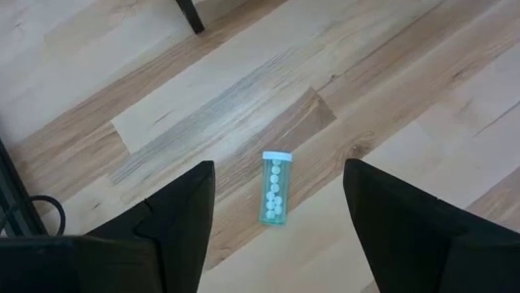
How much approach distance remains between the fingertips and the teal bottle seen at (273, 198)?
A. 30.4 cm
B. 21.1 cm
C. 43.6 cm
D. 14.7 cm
D.
